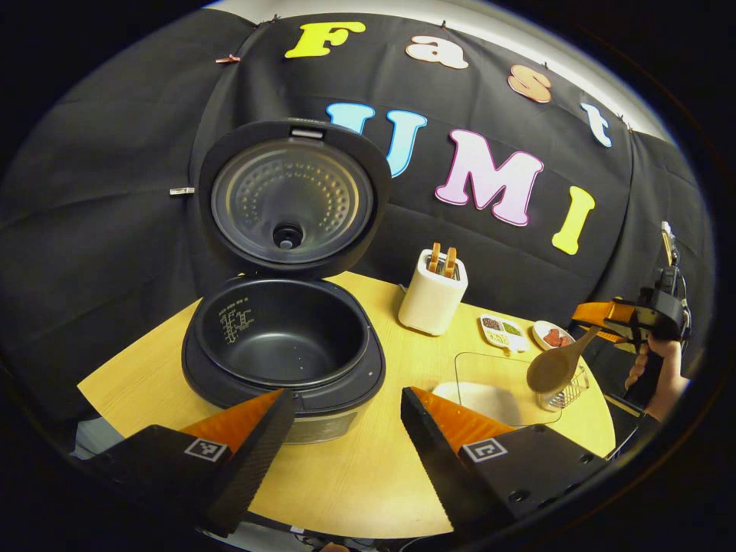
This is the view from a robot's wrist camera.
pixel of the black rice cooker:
(283, 345)
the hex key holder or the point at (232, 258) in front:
Not in the image.
